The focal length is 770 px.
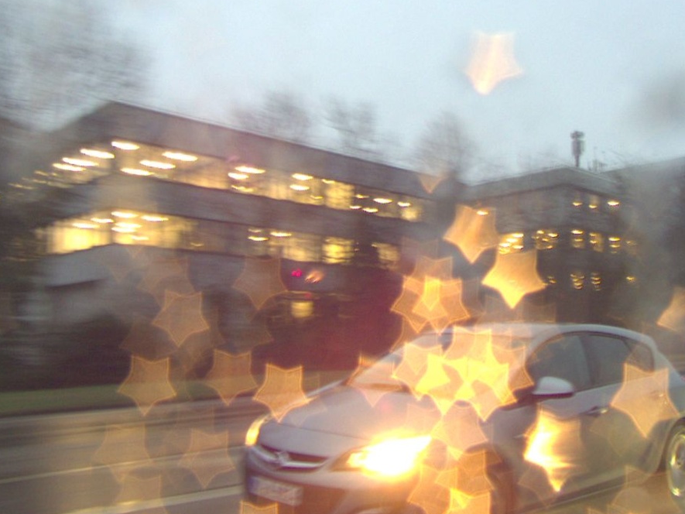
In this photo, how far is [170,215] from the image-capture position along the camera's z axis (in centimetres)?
2340

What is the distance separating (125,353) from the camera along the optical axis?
20337 millimetres

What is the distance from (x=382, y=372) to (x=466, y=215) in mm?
29489

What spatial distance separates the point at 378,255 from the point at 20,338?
16.5m

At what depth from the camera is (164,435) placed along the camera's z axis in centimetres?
973

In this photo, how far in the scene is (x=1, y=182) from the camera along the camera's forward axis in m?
21.0

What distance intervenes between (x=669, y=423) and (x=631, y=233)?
37.1 m

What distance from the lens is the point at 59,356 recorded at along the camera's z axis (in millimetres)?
20273

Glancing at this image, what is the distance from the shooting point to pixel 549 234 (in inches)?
1274

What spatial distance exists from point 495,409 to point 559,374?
4.56 feet

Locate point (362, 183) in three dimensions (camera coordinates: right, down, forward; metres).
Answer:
(0.79, -2.76, 30.86)

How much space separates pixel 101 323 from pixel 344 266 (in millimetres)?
11073

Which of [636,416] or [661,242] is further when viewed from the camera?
[661,242]

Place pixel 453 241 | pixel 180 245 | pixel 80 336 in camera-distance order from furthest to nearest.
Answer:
pixel 453 241 → pixel 180 245 → pixel 80 336

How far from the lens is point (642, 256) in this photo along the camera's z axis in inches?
1647

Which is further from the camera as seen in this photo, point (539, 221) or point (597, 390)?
point (539, 221)

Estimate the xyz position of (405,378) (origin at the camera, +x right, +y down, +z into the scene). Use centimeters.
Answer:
(47, 87, 572)

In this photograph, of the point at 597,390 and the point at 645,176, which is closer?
the point at 597,390

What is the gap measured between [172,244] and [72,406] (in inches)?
405

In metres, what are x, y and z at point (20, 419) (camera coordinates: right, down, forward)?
(-4.79, 2.33, 11.14)

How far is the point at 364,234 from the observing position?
32780mm

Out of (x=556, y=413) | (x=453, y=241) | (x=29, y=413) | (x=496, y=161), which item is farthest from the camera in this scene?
(x=496, y=161)

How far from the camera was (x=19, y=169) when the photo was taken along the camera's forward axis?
74.0 feet
